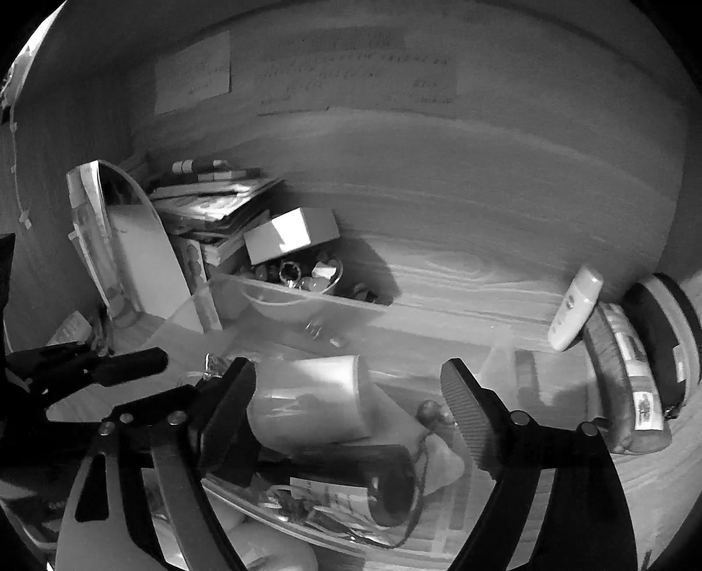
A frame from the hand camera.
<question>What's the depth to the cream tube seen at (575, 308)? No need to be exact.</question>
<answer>approx. 208 millimeters</answer>
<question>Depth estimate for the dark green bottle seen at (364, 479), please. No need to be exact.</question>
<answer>approx. 89 millimeters</answer>
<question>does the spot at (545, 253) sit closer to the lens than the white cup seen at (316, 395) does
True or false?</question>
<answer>false</answer>
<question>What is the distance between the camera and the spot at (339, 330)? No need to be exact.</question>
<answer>approx. 232 millimeters</answer>
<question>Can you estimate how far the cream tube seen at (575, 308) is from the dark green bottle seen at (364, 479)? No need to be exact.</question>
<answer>approx. 267 millimeters</answer>
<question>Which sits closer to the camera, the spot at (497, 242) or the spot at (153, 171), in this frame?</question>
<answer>the spot at (497, 242)</answer>
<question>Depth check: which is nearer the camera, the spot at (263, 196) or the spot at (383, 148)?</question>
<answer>the spot at (383, 148)</answer>
